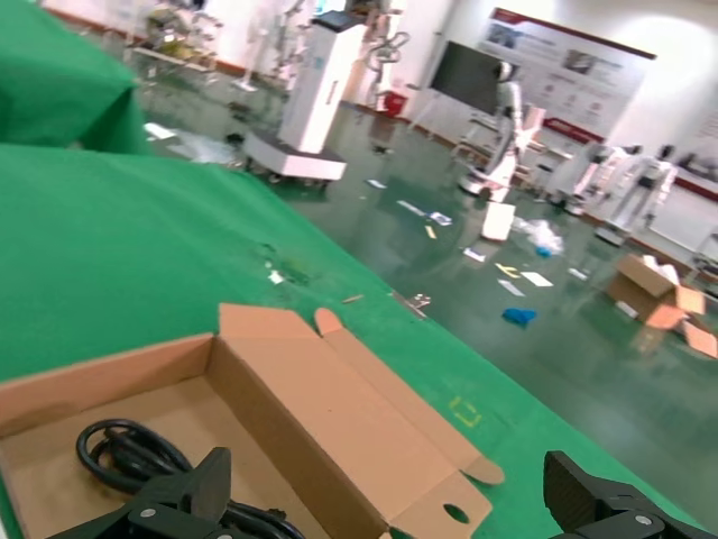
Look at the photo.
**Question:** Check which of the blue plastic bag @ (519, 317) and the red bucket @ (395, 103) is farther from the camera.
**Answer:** the red bucket

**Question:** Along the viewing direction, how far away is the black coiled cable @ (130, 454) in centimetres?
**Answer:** 31.8 cm

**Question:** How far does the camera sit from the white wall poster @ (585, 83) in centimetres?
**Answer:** 560.1 cm

